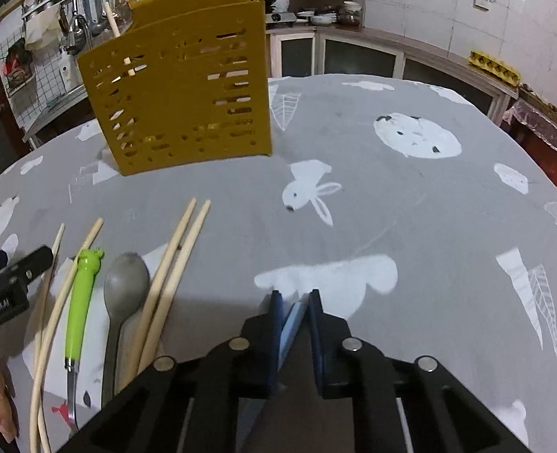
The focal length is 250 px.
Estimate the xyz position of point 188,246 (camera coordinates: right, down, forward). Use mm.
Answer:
(-55, 12, 145)

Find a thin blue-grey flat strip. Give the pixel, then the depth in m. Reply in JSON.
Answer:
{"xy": [291, 326], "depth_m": 0.111}

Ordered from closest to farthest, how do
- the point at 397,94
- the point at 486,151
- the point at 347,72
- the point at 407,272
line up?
1. the point at 407,272
2. the point at 486,151
3. the point at 397,94
4. the point at 347,72

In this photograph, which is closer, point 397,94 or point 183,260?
point 183,260

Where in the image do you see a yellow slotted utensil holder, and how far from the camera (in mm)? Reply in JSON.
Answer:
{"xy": [181, 89], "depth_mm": 154}

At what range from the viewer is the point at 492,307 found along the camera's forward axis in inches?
4.14

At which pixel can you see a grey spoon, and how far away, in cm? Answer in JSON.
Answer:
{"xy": [126, 282], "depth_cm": 12.4}

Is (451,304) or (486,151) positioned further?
(486,151)

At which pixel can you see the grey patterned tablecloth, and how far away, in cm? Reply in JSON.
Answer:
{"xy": [414, 218], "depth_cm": 15.3}

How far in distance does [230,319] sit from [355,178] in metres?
0.13

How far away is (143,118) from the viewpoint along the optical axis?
0.17 m

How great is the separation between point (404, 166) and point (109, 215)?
0.25 m

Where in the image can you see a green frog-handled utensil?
(82, 290)

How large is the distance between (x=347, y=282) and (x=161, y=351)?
0.11 m

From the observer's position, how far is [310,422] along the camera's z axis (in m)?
0.08

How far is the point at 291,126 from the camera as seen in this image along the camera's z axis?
230 millimetres

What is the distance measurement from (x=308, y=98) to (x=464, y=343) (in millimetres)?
286

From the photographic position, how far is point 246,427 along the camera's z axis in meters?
0.08

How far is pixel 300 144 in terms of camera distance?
0.21 m

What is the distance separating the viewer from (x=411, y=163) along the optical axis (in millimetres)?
191

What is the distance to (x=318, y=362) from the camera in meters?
0.07

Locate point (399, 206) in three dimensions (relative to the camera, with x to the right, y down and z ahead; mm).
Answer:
(85, -14, 160)
